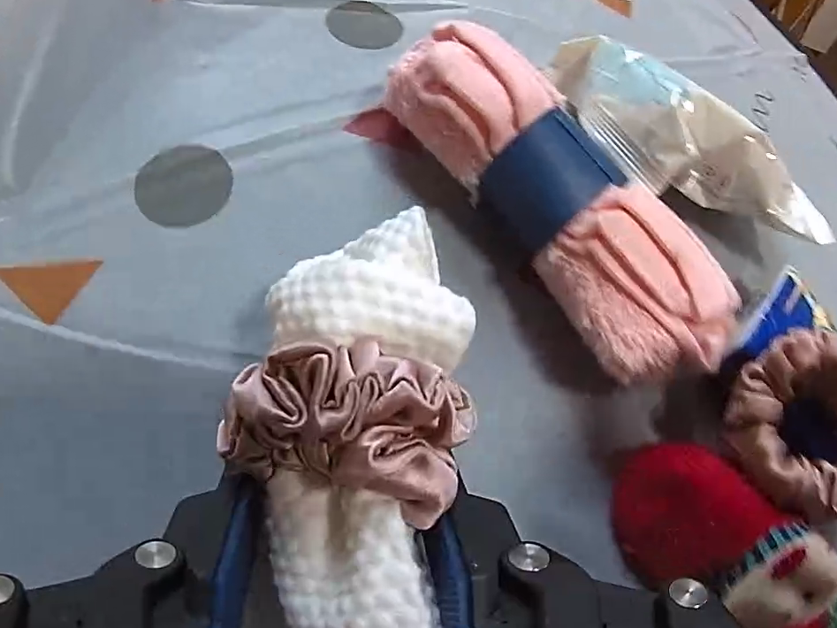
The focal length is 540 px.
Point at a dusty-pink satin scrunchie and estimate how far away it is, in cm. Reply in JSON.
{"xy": [354, 415], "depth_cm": 9.1}
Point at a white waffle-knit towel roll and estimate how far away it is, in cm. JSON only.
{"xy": [350, 570], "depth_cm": 8.8}
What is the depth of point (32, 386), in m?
0.130
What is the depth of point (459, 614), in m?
0.070
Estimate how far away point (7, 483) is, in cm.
11.8
